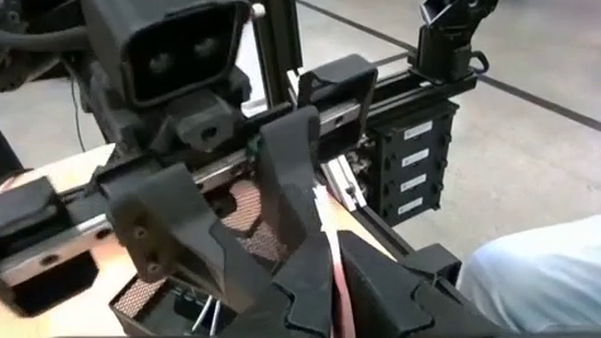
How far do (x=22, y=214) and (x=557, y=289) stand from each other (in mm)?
628

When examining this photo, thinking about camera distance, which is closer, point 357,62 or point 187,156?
point 187,156

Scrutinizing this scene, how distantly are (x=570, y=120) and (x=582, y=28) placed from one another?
126.3cm

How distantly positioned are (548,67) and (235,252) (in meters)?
2.706

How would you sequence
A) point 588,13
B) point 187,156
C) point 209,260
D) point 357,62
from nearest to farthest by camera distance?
1. point 209,260
2. point 187,156
3. point 357,62
4. point 588,13

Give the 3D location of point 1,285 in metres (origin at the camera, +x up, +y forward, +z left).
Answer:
(-0.041, 0.139, 0.104)

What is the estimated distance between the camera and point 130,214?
140mm

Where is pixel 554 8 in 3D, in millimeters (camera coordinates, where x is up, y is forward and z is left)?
(1199, 3085, -1895)

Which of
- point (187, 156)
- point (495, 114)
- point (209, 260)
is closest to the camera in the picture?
point (209, 260)

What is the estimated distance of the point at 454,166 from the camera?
5.716ft

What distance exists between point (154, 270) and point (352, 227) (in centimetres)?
23.7

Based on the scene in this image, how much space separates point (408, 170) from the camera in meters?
0.555

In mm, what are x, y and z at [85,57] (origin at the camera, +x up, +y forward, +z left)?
(53, 193, 103)

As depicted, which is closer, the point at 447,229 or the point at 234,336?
the point at 234,336

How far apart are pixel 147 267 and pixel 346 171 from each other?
26.4cm

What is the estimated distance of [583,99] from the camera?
2.062 meters

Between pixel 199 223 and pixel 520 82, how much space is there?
2496 mm

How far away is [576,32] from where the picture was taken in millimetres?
2713

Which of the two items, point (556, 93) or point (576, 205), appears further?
point (556, 93)

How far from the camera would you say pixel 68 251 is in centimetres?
14.9

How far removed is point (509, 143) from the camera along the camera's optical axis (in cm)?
182.8

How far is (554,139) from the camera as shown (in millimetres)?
1820

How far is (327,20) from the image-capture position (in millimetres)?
3270
